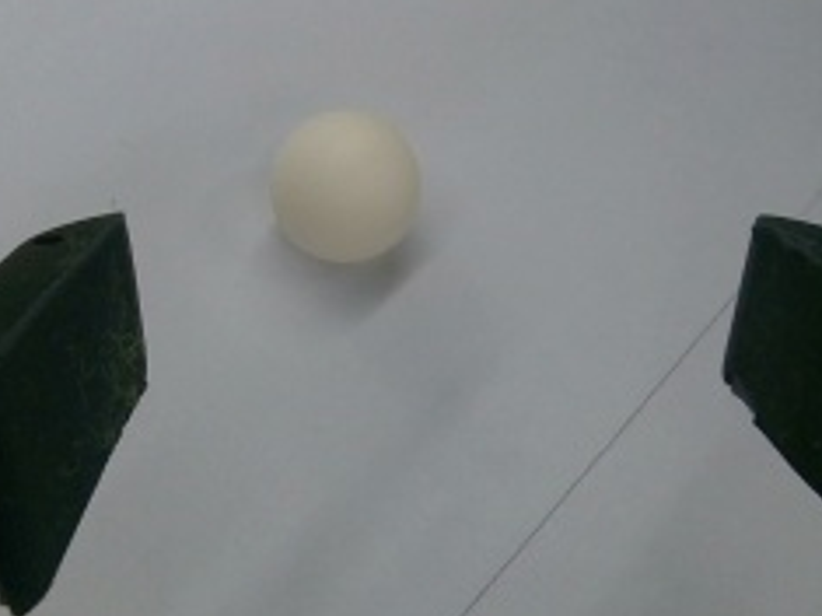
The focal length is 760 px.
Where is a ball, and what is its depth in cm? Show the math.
Position in the image: (341, 190)
Edge pixels: (346, 110), (346, 264)
Size in pixels = 264 - 110 = 154 px
Physical size ~ 3.9 cm
Depth = focal length * physical size / size in pixels = 760 * 3.9 / 154 = 19.2 cm
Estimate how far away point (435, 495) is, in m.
0.186
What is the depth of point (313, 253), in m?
0.197
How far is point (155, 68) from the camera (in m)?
0.242
